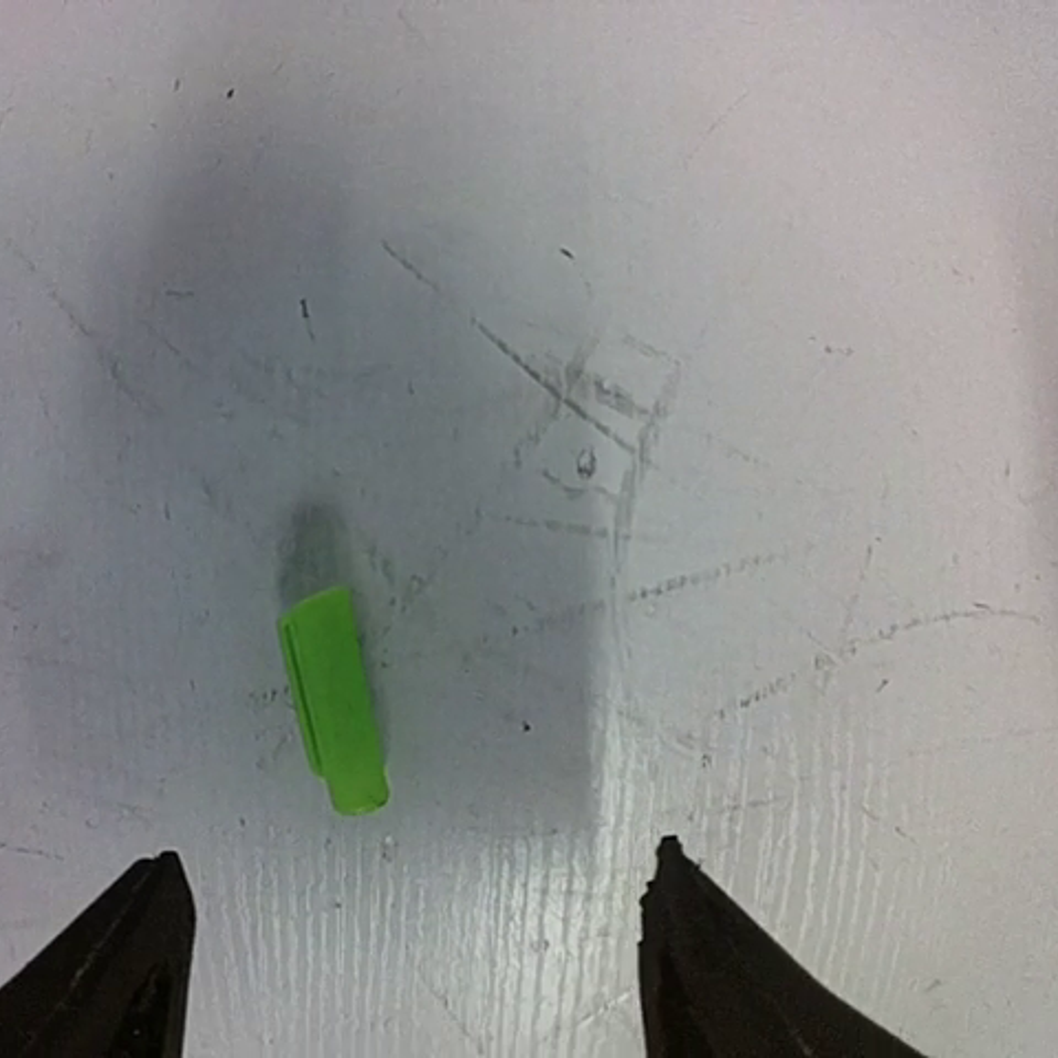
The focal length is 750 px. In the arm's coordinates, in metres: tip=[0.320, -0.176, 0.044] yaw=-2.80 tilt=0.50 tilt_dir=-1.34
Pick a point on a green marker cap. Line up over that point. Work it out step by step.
Green marker cap: at (333, 697)
Going straight down, the gripper lands at: (410, 785)
Offset right in the picture ≈ -0.015 m
Offset up in the picture ≈ 0.020 m
Picture right, in the arm's axes = (cos(yaw), sin(yaw)) = (cos(-2.80), sin(-2.80)) = (-0.942, -0.335)
Picture up, in the arm's axes = (-sin(yaw), cos(yaw)) = (0.335, -0.942)
Move = offset right · picture right + offset up · picture up = -0.015 · (-0.942, -0.335) + 0.020 · (0.335, -0.942) = (0.021, -0.014) m
Target = tip + move = (0.320, -0.176) + (0.021, -0.014) = (0.341, -0.190) m
Length of the move = √(0.021² + (-0.014)²) = 0.025 m
Already lined up (within 0.02 m)? 0.025 ≥ 0.02, so no
